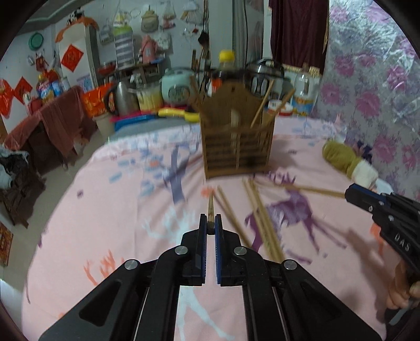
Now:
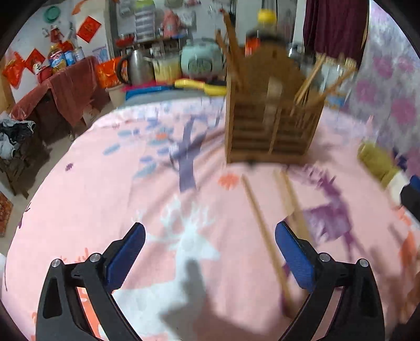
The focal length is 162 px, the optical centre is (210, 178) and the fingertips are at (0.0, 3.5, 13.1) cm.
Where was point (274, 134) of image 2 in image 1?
[238, 154]
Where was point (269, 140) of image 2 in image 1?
[235, 159]
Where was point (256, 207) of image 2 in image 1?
[229, 208]
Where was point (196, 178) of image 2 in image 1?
[184, 193]
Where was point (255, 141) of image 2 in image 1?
[224, 161]
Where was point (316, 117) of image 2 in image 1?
[269, 134]
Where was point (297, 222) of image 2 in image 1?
[260, 216]
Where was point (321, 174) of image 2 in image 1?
[283, 177]
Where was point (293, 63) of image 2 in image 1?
[249, 93]
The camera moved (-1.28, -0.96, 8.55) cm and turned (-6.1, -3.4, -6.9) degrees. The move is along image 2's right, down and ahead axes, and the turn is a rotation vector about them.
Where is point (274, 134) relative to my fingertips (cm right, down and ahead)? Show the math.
Same point in image 1: (238, 154)
Lens distortion: too large to triangulate
Estimated depth ≈ 22.1 cm
Right of the camera ≈ 9.4 cm
Down from the camera ≈ -6.6 cm
From the fingertips = (right, down, depth) - fingertips = (9.4, -6.6, 22.1) - (0.0, 3.5, 13.1) = (9.4, -10.1, 9.0) cm
Between the fingers? no
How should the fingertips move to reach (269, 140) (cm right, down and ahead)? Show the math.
Same point in image 1: (235, 159)
Lens distortion: too large to triangulate
Estimated depth ≈ 22.7 cm
Right of the camera ≈ 8.9 cm
Down from the camera ≈ -5.8 cm
From the fingertips = (right, down, depth) - fingertips = (8.9, -5.8, 22.7) - (0.0, 3.5, 13.1) = (8.9, -9.3, 9.6) cm
Between the fingers? no
